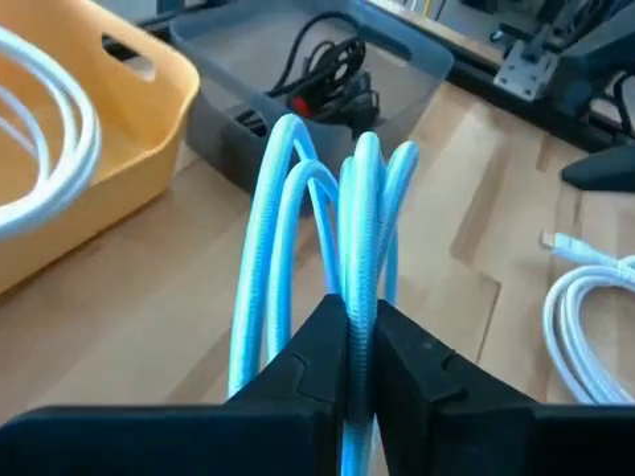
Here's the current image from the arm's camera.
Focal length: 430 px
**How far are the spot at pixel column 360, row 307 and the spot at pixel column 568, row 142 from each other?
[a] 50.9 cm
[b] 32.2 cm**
a

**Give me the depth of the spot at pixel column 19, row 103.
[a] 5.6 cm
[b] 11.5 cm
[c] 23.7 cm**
c

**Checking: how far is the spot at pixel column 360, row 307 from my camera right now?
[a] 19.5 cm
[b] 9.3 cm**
b

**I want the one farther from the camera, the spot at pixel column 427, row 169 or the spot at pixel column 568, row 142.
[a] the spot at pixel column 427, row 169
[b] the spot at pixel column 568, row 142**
b

